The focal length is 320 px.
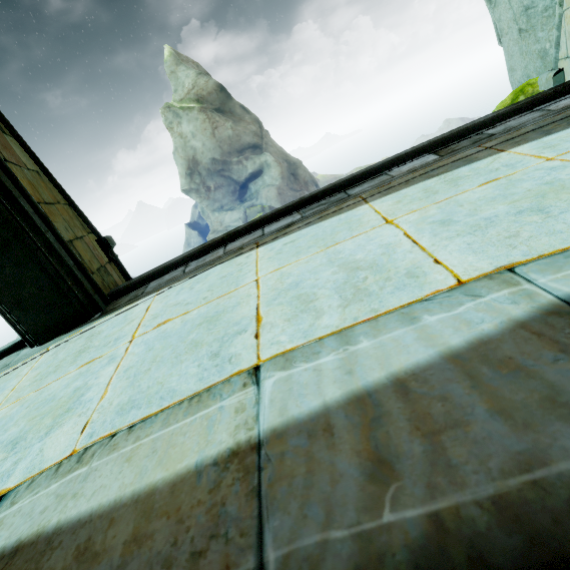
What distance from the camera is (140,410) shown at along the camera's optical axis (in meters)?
1.18

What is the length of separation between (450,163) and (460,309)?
2015 mm

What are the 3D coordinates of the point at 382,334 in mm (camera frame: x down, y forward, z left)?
(148, 967, -294)

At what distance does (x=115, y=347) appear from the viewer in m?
2.00

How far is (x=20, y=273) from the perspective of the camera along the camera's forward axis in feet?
9.31

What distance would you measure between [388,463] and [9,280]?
3454 mm

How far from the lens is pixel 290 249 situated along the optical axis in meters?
2.26

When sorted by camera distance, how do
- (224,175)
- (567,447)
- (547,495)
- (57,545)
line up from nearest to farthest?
(547,495)
(567,447)
(57,545)
(224,175)

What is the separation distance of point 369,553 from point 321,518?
0.33 feet

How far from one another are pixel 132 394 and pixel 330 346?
34.2 inches

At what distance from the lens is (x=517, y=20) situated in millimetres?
4606

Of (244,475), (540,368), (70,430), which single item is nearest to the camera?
(540,368)

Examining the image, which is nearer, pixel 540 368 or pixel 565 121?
pixel 540 368

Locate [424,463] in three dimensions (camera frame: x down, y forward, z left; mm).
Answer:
(323, 578, -253)

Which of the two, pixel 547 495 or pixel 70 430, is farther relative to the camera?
pixel 70 430

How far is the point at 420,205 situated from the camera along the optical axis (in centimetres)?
189

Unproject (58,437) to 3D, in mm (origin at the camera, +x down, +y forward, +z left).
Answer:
(605, 1265, 900)

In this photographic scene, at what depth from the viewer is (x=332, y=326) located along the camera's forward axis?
113 cm

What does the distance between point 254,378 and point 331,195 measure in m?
2.83

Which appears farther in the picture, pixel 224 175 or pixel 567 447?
pixel 224 175

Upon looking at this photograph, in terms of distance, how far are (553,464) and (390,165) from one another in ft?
10.9

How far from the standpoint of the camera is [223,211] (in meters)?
41.3

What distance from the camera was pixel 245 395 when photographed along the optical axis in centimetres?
99
